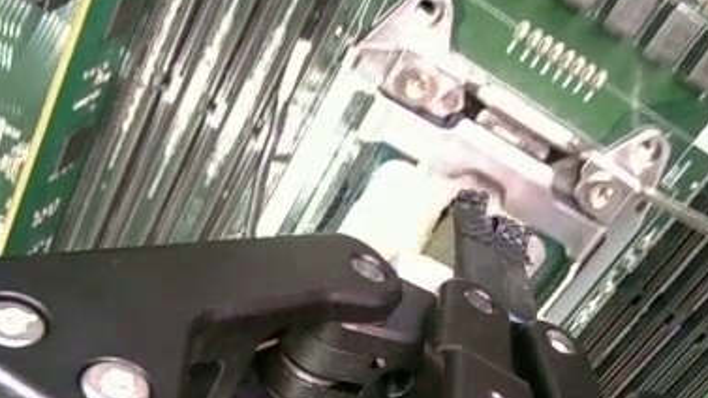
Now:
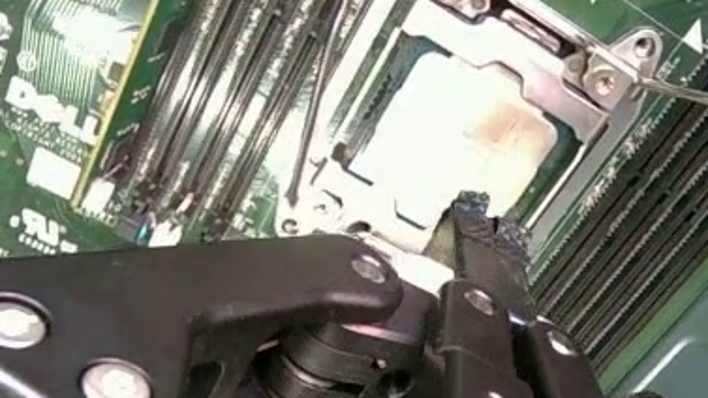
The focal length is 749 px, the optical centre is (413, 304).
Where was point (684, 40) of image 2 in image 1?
[696, 143]
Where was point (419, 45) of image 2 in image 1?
[379, 152]
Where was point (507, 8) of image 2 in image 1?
[484, 109]
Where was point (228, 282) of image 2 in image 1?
on the gripper
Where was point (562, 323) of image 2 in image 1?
out of view
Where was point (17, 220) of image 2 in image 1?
out of view
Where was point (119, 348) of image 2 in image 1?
on the gripper
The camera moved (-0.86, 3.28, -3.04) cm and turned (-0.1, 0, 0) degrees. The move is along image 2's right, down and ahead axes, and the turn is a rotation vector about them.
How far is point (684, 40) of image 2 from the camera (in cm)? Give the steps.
Match in image 1: (696, 143)
Lens distortion: small
Corrected for the turn = (696, 143) rotated by (0.1, 0, 0) degrees = (696, 142)
Disparity in y = 142 - 40 = 102 px
Pixels from centre = 142 - 304 = -162 px
Depth = (focal length · move down - pixels from centre · move ahead) / disparity = (749 · 3.28 - (-162) · (-3.04)) / 102 = (2456.72 - 492.48) / 102 = 1964.24 / 102 = 19.3 cm
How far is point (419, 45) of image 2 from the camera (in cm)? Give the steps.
Match in image 1: (379, 152)
Lens distortion: small
Corrected for the turn = (379, 152) rotated by (0.1, 0, 0) degrees = (379, 151)
Disparity in y = 151 - 45 = 106 px
Pixels from centre = 151 - 304 = -153 px
Depth = (focal length · move down - pixels from centre · move ahead) / disparity = (749 · 3.28 - (-153) · (-3.04)) / 106 = (2456.72 - 465.12) / 106 = 1991.6 / 106 = 18.8 cm
